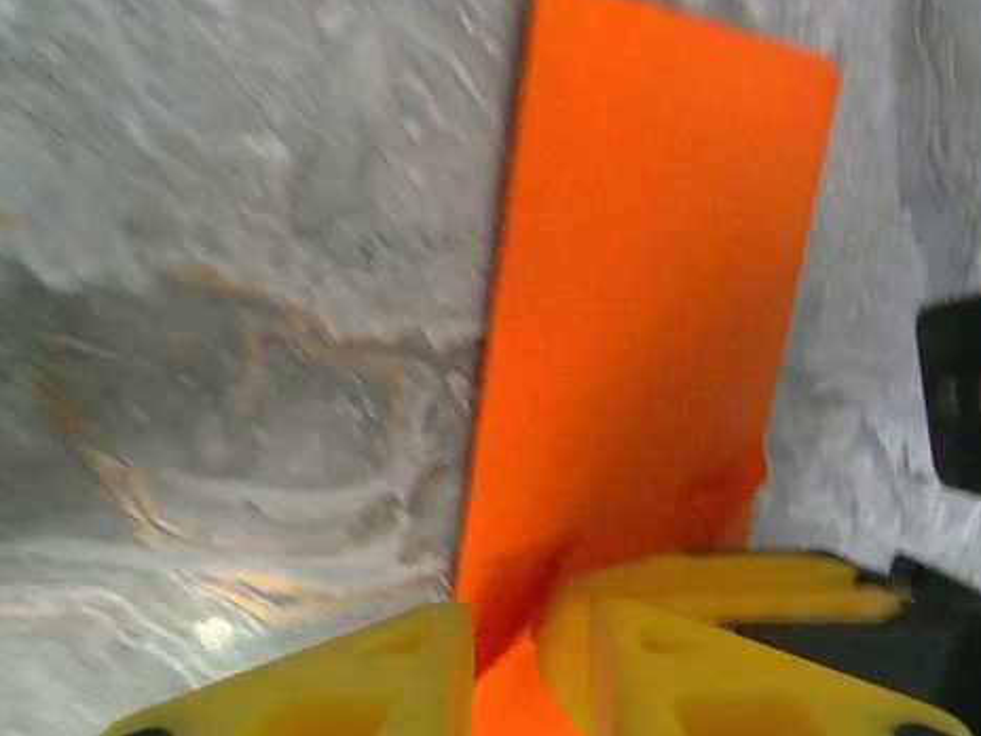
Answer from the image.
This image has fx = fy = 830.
Query: Report fingertip-to-orange sheet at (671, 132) range. Use centimetres.
Result: 9.7 cm
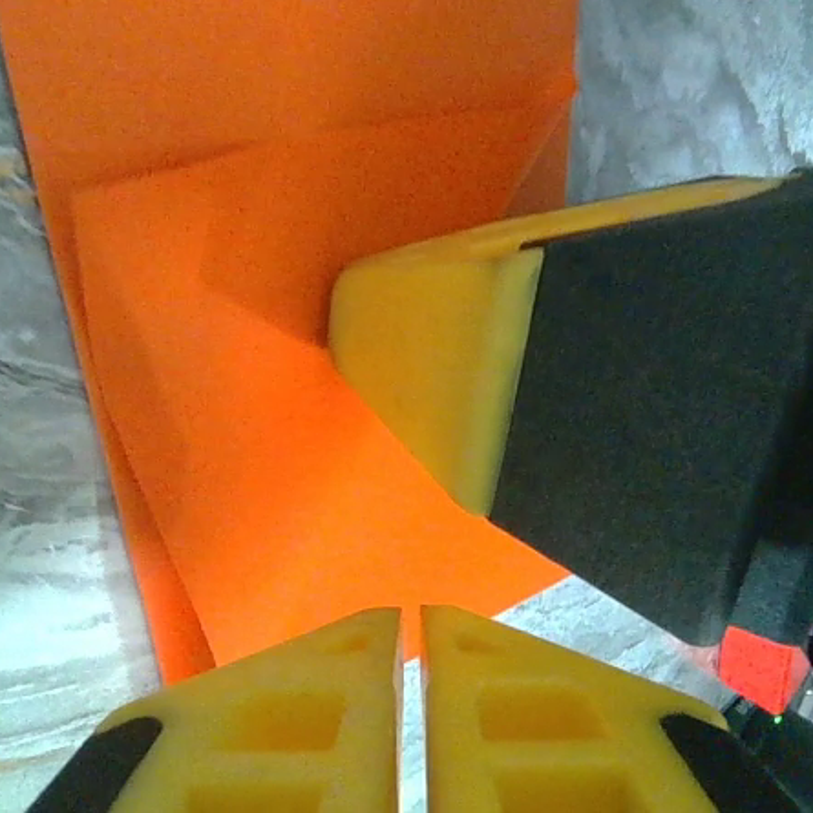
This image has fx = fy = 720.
Query: Report fingertip-to-orange sheet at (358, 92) range. Use centimetres.
Result: 7.8 cm
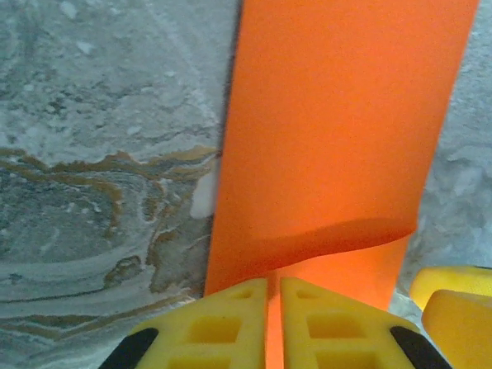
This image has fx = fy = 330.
Query: Report fingertip-to-orange sheet at (347, 62) range. Use centimetres.
Result: 7.4 cm
